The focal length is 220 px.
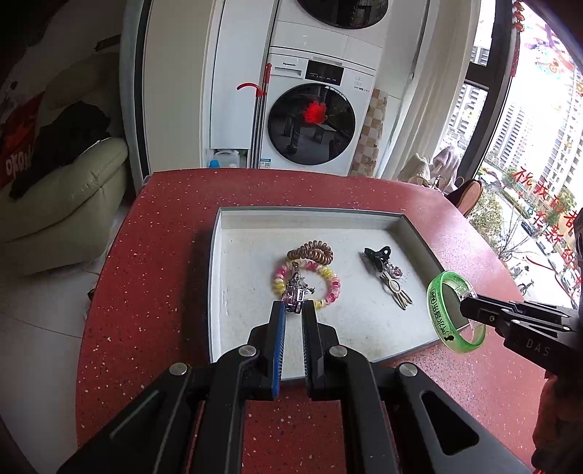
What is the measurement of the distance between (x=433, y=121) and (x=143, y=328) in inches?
53.67

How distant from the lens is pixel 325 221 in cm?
32.1

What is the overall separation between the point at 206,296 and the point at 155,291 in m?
0.06

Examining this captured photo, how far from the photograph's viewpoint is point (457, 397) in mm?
164

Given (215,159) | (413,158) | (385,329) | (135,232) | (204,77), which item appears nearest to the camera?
(385,329)

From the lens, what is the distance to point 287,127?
3.556 ft

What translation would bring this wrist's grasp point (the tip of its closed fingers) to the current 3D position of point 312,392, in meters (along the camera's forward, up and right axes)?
(-0.067, -0.012, 0.006)

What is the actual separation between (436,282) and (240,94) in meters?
1.20

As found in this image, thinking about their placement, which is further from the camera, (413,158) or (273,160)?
(273,160)

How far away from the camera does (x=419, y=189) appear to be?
0.53 metres

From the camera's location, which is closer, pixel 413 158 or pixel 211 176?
pixel 211 176

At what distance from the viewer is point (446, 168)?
0.78 meters

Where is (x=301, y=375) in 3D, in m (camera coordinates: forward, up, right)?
(0.179, -0.112, 0.007)

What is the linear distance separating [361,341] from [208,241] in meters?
0.22

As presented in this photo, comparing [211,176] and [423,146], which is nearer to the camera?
[211,176]

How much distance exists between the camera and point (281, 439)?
0.443ft

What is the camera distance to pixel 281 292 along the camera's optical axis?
236 mm

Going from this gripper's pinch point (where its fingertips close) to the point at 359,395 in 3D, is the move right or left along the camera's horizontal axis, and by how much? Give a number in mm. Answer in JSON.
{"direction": "right", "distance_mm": 19}

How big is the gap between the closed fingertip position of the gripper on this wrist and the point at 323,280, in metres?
0.13

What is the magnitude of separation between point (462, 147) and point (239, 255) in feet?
4.70

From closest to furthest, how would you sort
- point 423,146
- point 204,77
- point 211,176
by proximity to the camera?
point 211,176
point 204,77
point 423,146

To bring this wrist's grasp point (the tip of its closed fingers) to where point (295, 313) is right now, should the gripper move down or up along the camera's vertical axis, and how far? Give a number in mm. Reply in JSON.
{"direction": "down", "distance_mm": 30}

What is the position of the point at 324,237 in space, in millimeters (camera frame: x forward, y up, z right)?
(314, 17, 42)

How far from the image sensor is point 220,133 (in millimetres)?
1074

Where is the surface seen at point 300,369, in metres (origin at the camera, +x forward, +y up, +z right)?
(0.182, -0.108, 0.005)

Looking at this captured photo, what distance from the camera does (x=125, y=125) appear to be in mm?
652
